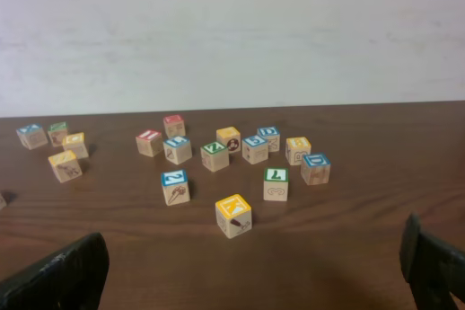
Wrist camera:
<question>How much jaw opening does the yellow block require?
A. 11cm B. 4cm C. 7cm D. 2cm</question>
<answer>B.</answer>
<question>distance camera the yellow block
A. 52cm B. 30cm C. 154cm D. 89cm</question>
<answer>B.</answer>
